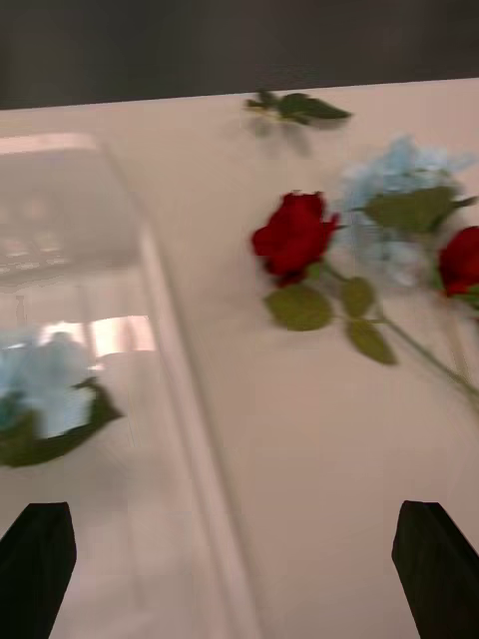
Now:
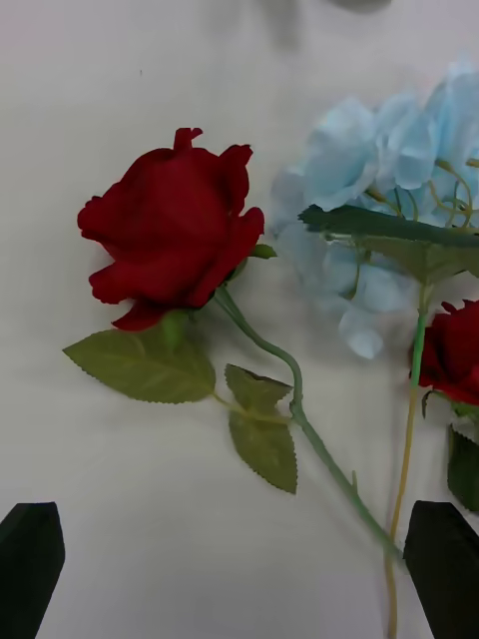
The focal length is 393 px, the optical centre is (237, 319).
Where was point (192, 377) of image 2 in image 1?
[320, 311]
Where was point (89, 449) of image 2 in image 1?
[280, 356]
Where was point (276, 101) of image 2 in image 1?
[313, 178]
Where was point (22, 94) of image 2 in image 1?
[201, 205]
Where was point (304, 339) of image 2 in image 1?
[370, 285]
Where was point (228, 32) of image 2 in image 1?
[279, 155]
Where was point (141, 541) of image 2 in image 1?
[322, 400]
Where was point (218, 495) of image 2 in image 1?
[354, 372]
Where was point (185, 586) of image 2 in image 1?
[353, 423]
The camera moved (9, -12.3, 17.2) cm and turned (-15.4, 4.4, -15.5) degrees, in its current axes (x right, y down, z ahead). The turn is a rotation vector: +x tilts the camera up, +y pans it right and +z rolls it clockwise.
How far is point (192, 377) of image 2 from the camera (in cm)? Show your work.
Same point in image 1: (320, 311)
Lens distortion: small
Corrected for the turn = (320, 311) rotated by (15.4, -4.4, 15.5) degrees = (305, 224)
Parallax in y = 224 - 377 = -153 px
Pixels from centre = 224 - 319 = -95 px
Depth = (focal length * move down - pixels from centre * move ahead) / parallax = (393 * (-12.3) - (-95) * 17.2) / (-153) = (-4833.9 - (-1634)) / (-153) = -3199.9 / (-153) = 20.9 cm
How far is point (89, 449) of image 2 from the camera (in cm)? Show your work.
Same point in image 1: (280, 356)
Lens distortion: small
Corrected for the turn = (280, 356) rotated by (15.4, -4.4, 15.5) degrees = (253, 257)
Parallax in y = 257 - 449 = -192 px
Pixels from centre = 257 - 319 = -62 px
Depth = (focal length * move down - pixels from centre * move ahead) / parallax = (393 * (-12.3) - (-62) * 17.2) / (-192) = (-4833.9 - (-1066.4)) / (-192) = -3767.5 / (-192) = 19.6 cm
